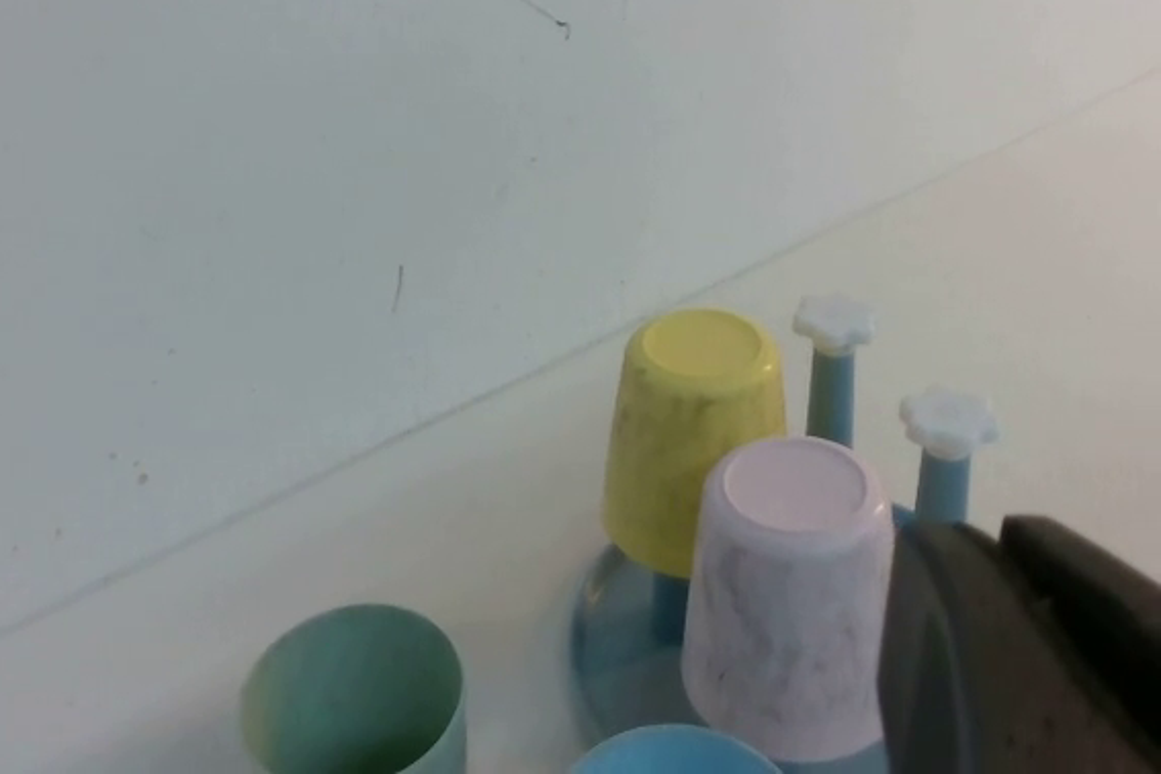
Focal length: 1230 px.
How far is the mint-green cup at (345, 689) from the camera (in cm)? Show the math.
Actual size ~ 7.8 cm
Endpoints: (244, 689), (463, 689)
Apparent size = 463 - 244 = 219 px
Distance from the camera = focal length * actual size / apparent size = 1230 * 7.8 / 219 = 43.8 cm
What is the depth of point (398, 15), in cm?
57.5
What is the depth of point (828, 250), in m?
0.81
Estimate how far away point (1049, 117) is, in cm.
94.3
